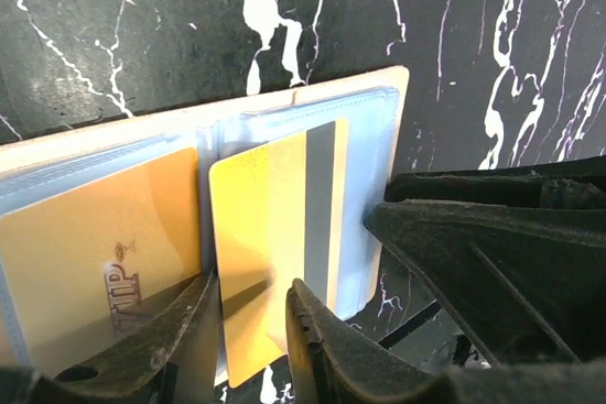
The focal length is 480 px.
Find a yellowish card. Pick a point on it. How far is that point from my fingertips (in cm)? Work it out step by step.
Where the fingertips would meet: at (249, 286), depth ≈ 14.9 cm
Yellowish card: at (98, 248), depth ≈ 11.4 cm
Forward = object depth - fingertip depth = 11.4 - 14.9 = -3.5 cm
Right of the fingertips ≈ -3.5 cm
Down from the fingertips ≈ -1.3 cm
Total distance = √(forward² + right² + down²) = √((-3.5)² + (-3.5)² + (-1.3)²) = 5.1 cm
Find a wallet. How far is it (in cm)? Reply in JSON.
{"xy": [56, 230], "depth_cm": 10.6}
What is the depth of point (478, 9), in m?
0.19
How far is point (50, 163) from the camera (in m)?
0.10
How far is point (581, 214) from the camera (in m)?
0.14
